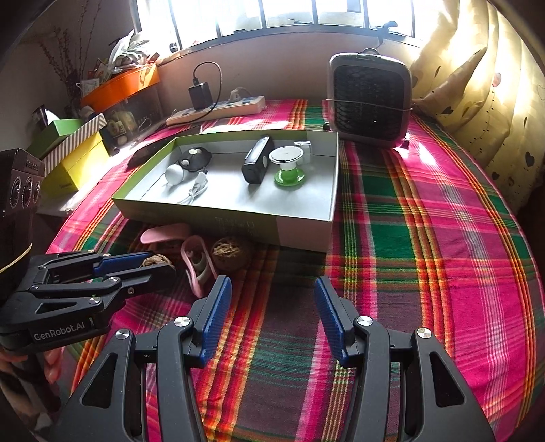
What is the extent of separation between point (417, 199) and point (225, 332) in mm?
219

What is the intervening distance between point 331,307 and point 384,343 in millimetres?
31

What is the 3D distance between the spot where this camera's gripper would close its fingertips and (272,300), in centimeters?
1.6

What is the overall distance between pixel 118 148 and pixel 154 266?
20.66 inches

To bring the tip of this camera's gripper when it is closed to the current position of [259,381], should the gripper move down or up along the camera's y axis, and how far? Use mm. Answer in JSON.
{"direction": "down", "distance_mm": 56}

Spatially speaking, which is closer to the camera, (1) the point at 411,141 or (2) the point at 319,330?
(2) the point at 319,330

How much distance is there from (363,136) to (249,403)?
1.021 ft

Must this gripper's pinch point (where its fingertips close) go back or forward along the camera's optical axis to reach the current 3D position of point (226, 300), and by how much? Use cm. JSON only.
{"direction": "back", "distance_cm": 2.4}

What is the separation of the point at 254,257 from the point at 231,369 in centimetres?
8.6

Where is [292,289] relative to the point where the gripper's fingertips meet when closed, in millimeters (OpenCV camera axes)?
(14, 6, 12)

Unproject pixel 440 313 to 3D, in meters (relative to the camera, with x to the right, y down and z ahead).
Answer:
(0.123, 0.062, 0.106)

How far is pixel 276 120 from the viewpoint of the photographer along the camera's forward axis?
0.363 meters

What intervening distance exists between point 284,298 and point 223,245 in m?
0.056

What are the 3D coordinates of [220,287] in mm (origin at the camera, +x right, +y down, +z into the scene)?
(-26, 31, 103)

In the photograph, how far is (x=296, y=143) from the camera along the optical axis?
0.221 meters

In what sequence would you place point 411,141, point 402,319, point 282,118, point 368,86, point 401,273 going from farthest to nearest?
point 282,118 → point 411,141 → point 368,86 → point 401,273 → point 402,319

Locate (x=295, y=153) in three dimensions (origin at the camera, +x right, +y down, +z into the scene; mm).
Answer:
(24, -74, 198)

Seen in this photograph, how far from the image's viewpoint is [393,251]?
0.148m

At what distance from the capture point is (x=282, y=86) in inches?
19.13

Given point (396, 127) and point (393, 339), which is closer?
point (393, 339)

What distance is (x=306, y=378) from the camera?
0.326 ft

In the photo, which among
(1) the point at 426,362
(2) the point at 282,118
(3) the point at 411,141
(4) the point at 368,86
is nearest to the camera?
(1) the point at 426,362

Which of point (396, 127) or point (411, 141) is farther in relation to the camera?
point (411, 141)

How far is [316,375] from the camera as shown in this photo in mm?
100

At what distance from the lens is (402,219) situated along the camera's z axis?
0.547 feet

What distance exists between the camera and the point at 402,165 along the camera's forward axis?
22.4cm

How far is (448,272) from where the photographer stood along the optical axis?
12.4 cm
